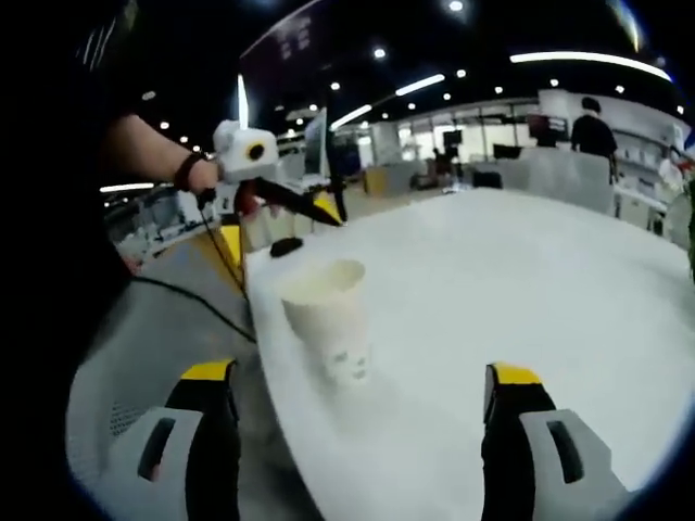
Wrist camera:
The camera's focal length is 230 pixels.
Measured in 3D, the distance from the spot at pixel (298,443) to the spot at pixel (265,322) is 20.5 centimetres.
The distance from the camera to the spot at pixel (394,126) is 496.0 centimetres.
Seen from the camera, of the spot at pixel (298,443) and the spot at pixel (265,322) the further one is the spot at pixel (265,322).
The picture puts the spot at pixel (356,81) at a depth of 366.0 centimetres.
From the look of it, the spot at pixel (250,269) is 53.0 centimetres from the camera.
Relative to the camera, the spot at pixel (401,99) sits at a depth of 458.7 centimetres.
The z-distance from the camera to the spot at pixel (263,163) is 26.2 centimetres.
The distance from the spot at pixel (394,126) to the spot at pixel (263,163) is 583.5 centimetres.
